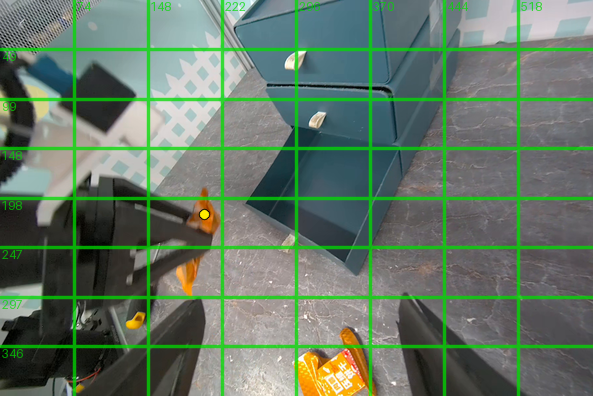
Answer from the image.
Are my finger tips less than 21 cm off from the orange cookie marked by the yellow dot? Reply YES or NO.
YES
